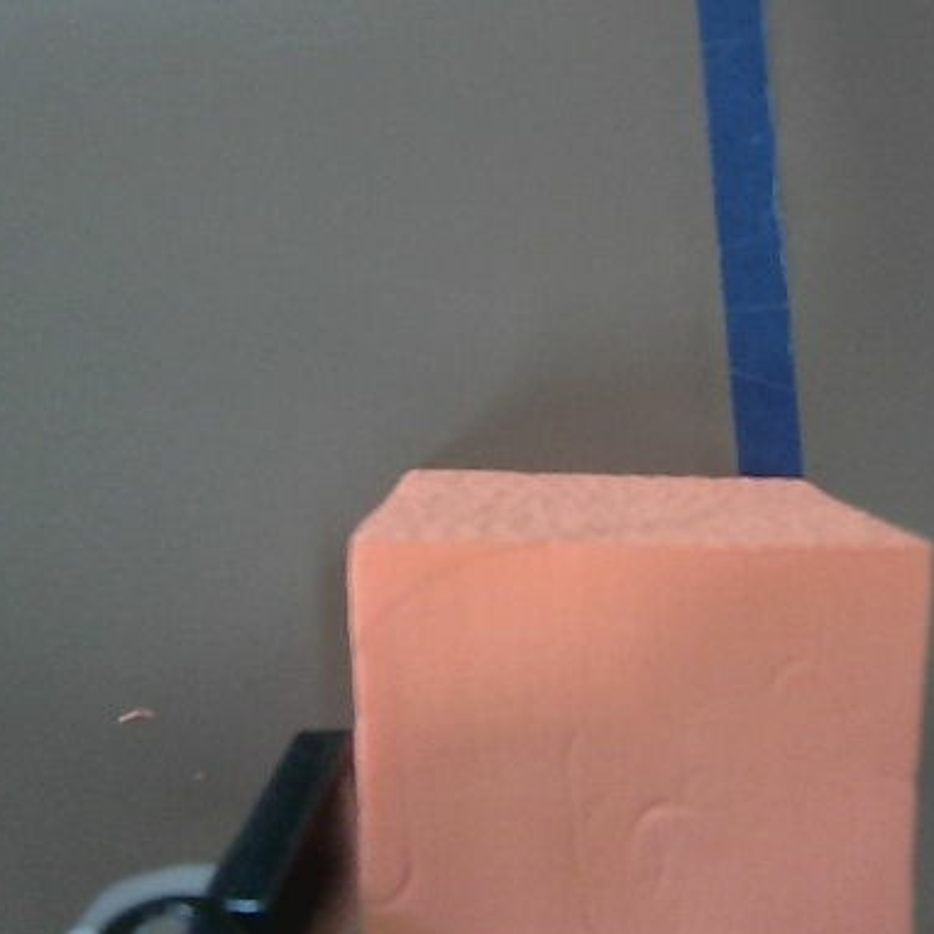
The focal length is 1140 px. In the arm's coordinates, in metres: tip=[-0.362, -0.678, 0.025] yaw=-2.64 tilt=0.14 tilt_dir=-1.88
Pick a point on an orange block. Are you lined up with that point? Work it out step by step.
Orange block: at (636, 690)
Spot straight below the gripper: (694, 762)
Offset right in the image ≈ -0.013 m
Offset up in the image ≈ 0.023 m
Image right, in the arm's axes = (cos(yaw), sin(yaw)) = (cos(-2.64), sin(-2.64)) = (-0.877, -0.481)
Image up, in the arm's axes = (-sin(yaw), cos(yaw)) = (0.481, -0.877)
Move = offset right × image right + offset up × image up = -0.013 × (-0.877, -0.481) + 0.023 × (0.481, -0.877) = (0.022, -0.014) m
Goal = tip + move = (-0.362, -0.678) + (0.022, -0.014) = (-0.340, -0.692) m
Distance to move = √(0.022² + (-0.014)²) = 0.026 m
Lined up (within 0.02 m)? 0.026 ≥ 0.02, so no
